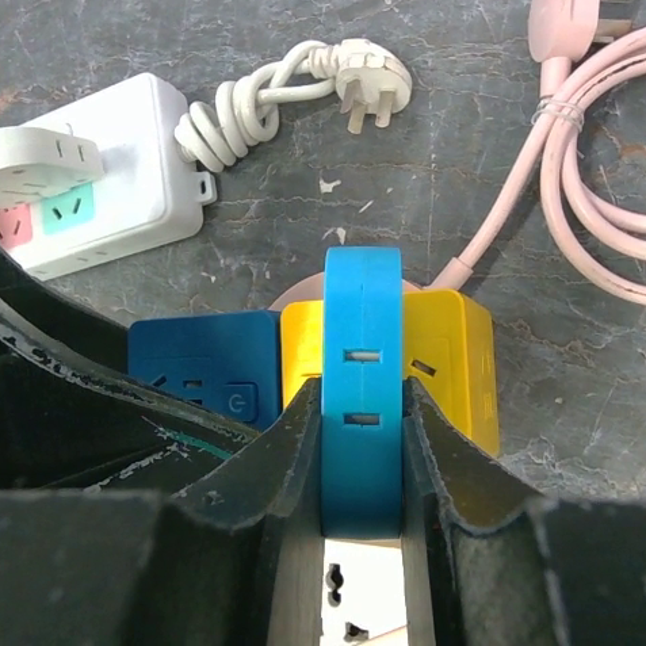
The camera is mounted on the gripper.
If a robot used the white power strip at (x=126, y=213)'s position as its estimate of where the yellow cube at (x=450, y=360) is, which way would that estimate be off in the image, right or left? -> left
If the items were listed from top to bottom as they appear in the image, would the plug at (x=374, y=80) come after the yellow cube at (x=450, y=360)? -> no
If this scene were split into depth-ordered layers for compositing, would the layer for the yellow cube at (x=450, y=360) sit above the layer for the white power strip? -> yes
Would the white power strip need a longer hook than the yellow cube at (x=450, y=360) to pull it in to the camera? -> yes
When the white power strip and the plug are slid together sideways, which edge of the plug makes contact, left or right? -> left
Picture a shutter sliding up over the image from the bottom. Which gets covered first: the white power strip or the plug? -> the white power strip
